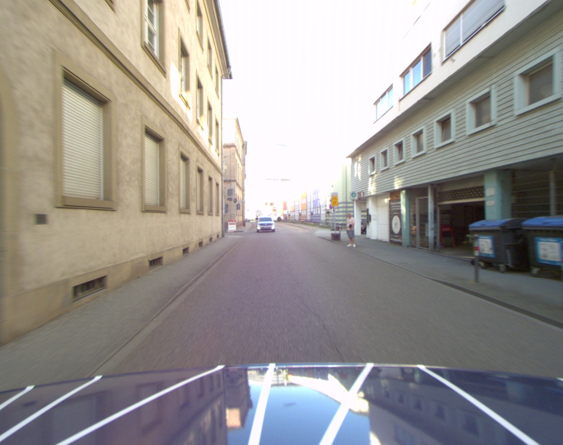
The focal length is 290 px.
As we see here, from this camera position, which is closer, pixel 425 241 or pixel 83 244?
pixel 83 244

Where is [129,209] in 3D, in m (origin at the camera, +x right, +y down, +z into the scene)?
(-3.55, -0.30, 6.62)

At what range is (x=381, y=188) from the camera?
682 inches

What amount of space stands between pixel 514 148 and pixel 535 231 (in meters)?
2.64

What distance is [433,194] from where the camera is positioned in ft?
49.4

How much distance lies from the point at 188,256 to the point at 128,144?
569 centimetres

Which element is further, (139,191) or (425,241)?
(425,241)

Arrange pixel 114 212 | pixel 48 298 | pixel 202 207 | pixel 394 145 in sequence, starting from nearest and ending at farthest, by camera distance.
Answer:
pixel 48 298
pixel 114 212
pixel 202 207
pixel 394 145

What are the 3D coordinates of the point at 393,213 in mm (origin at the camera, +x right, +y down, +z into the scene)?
(6384, -499, 16763)

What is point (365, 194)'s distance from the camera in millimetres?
20237

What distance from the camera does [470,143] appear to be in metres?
9.86

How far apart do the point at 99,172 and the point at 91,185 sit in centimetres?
31

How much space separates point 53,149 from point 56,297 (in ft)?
7.40

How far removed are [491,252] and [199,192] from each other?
1184 centimetres

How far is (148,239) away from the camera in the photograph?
757 cm

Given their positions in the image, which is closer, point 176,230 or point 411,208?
point 176,230

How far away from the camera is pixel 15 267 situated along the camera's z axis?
145 inches

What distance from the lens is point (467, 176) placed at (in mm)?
10008

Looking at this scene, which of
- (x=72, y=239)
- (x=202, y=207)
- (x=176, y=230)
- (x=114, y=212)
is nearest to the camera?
(x=72, y=239)

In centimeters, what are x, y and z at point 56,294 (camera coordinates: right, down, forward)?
(-345, 109, 433)

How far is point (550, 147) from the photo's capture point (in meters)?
7.11

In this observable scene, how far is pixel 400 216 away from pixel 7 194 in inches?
623

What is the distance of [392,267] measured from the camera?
9.53 metres
